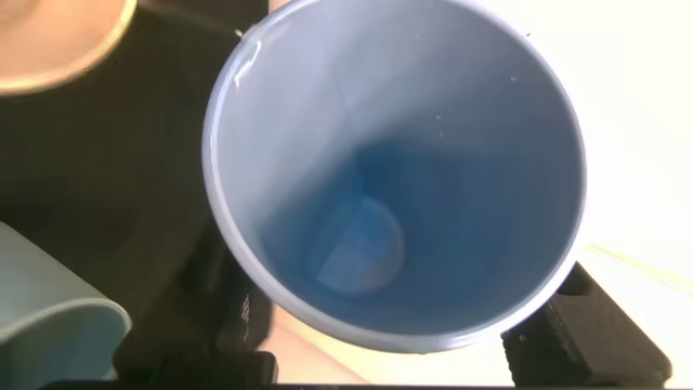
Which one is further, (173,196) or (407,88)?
(173,196)

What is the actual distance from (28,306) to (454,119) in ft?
0.53

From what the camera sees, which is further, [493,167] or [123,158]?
[123,158]

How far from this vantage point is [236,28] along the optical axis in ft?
0.93

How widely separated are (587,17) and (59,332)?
1.651 feet

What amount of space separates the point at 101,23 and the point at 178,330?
0.10 metres

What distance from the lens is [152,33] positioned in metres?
0.22

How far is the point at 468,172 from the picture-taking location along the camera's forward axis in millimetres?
113

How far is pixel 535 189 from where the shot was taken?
0.09 m

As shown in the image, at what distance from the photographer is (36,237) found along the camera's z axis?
0.694 feet

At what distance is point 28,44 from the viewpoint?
11.1cm

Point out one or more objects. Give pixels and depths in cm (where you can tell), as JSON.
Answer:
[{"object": "light blue cup", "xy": [395, 172]}, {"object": "cream-beige cup", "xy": [60, 43], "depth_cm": 11.1}, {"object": "teal-green cup", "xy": [49, 336], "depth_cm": 18.2}]

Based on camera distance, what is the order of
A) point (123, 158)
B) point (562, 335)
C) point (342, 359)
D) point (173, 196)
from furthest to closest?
point (342, 359) → point (173, 196) → point (123, 158) → point (562, 335)

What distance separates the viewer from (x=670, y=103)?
1.147 feet

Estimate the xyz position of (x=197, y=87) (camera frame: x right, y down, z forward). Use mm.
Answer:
(-114, -87, 272)

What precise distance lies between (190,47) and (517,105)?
0.24 metres

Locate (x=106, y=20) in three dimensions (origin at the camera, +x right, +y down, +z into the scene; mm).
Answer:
(-76, -57, 111)

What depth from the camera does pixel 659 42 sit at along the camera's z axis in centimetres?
34.6
